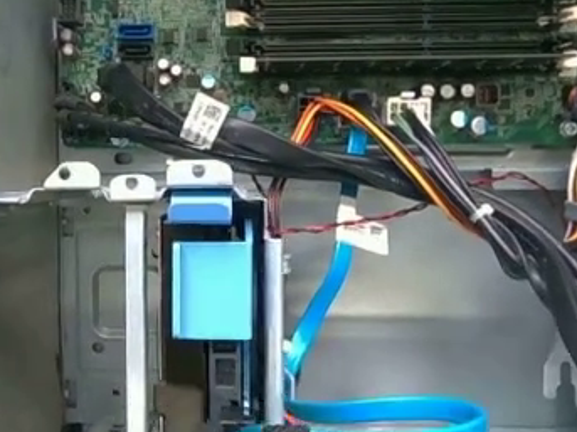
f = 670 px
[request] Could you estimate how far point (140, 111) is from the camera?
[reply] 25.6 centimeters
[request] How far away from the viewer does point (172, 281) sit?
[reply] 17.8 centimeters
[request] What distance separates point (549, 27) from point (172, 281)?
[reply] 22.2 centimeters
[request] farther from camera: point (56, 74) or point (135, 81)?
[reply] point (56, 74)
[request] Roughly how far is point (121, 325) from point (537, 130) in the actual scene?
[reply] 22.0 centimeters
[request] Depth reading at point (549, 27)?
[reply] 31.1 centimeters
